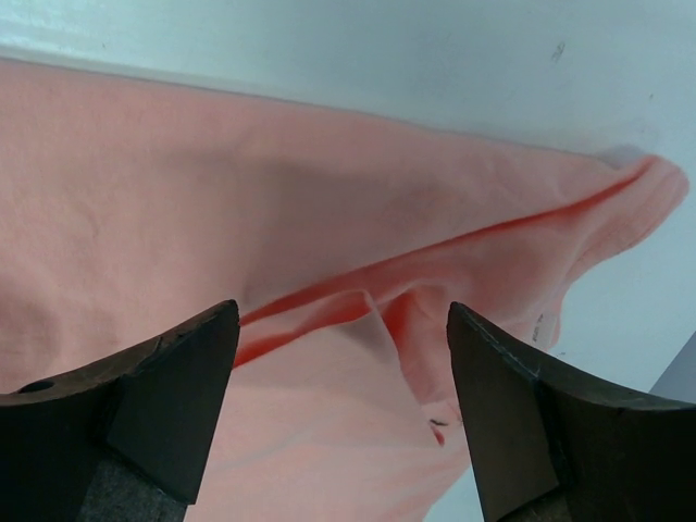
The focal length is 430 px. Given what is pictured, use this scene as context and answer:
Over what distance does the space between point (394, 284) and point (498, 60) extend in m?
0.098

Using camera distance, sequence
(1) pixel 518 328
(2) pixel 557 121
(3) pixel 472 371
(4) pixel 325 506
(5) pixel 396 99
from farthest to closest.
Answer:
(4) pixel 325 506 → (1) pixel 518 328 → (2) pixel 557 121 → (5) pixel 396 99 → (3) pixel 472 371

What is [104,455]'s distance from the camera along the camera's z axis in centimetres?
7.2

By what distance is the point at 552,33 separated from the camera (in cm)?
15.9

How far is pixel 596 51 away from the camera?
167mm

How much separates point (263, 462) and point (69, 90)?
201 mm

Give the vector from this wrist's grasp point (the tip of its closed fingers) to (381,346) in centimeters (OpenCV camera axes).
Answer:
(1.7, 2.4, 5.7)

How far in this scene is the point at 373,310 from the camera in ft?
0.638

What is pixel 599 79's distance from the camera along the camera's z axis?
0.571 ft

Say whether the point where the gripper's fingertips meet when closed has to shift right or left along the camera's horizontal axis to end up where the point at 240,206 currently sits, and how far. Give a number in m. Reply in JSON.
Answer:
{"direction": "left", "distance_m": 0.036}

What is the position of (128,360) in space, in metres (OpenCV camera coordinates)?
(-0.049, 0.022, 0.091)

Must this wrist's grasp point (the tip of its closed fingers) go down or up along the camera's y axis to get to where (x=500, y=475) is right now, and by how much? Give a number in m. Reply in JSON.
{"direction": "down", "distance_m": 0.029}

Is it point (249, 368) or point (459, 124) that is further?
point (249, 368)

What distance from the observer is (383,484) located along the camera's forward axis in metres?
0.286

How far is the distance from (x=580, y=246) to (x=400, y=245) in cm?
8.5

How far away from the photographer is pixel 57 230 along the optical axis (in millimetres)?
136

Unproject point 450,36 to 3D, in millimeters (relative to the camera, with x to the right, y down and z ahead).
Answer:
(33, -78, 148)

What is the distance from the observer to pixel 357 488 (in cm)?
27.9

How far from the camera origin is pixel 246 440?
22.2 cm

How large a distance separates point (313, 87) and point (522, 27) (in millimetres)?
80

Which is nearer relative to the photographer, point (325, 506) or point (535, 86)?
point (535, 86)

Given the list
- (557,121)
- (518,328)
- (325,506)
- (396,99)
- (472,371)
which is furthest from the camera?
(325,506)

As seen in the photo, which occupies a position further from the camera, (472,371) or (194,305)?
(194,305)

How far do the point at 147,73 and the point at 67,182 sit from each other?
0.041 m

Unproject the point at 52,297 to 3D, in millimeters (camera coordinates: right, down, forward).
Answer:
(-108, 14, 151)

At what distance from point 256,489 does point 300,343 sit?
0.115 meters

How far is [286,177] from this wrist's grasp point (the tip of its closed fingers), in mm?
51
